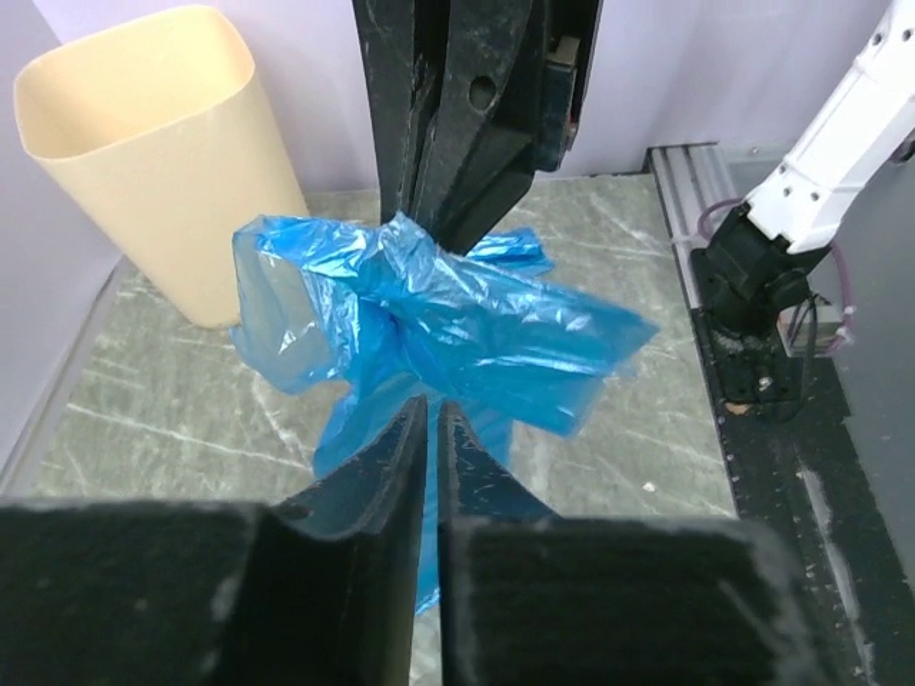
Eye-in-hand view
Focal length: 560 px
Moving straight along its axis, the tool tip reaches the level of the crinkled bag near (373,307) after 0.031 m.
The left/right gap between the gripper fingers and the crinkled bag measures 0.018 m left.
